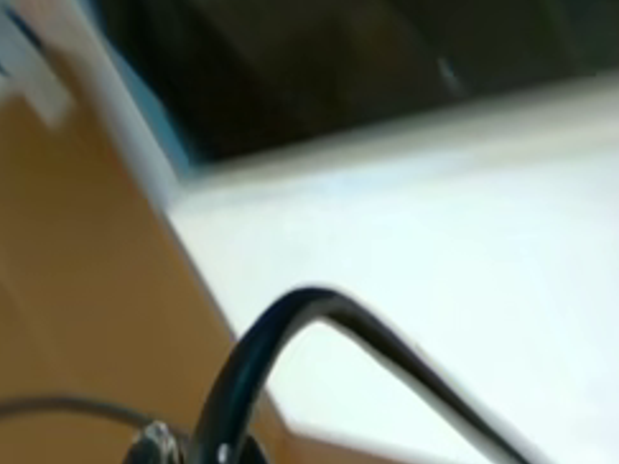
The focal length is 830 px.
**Question:** quick q: the surface at <383, 309> under 40 centimeters from the cam?
**Answer:** No.

**Question:** What's the depth of the surface at <365, 230> in this frame?
**Answer:** The surface at <365, 230> sits about 80.8 centimeters away.

**Question:** How much greater is the camera distance to the surface at <375, 238> than to the surface at <597, 202>?
**Answer:** Depth difference is 19.6 centimeters.

**Question:** which one is more distant the surface at <306, 363> or the surface at <447, 123>
**Answer:** The surface at <306, 363> is the more distant one.

**Question:** Camera distance of the surface at <263, 192>?
**Answer:** Roughly 90.3 centimeters from the viewpoint.

